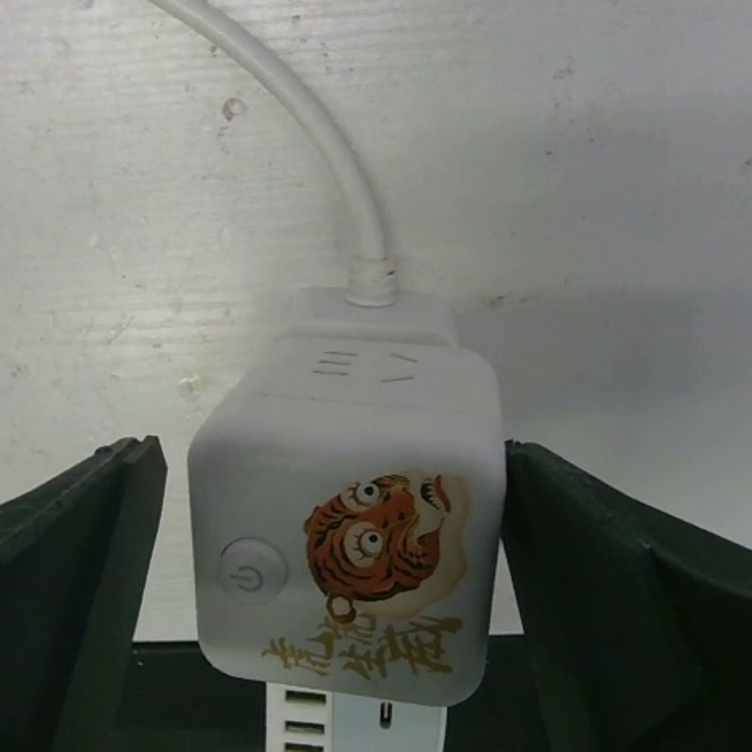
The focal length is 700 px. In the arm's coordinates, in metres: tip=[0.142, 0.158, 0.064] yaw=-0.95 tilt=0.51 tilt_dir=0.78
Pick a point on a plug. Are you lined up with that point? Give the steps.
Plug: pixel (346, 460)
Spot straight below the gripper: (324, 449)
Error right in the picture ≈ 0.007 m
Error up in the picture ≈ 0.017 m
Picture right, in the arm's axes = (cos(yaw), sin(yaw)) = (cos(-0.95), sin(-0.95)) = (0.582, -0.813)
Picture up, in the arm's axes = (-sin(yaw), cos(yaw)) = (0.813, 0.582)
Move = error right × picture right + error up × picture up = 0.007 × (0.582, -0.813) + 0.017 × (0.813, 0.582) = (0.018, 0.004) m
Goal = tip + move = (0.142, 0.158) + (0.018, 0.004) = (0.160, 0.162) m
Length of the move = √(0.018² + 0.004²) = 0.018 m
Lined up (within 0.02 m)? 0.018 < 0.02, so yes
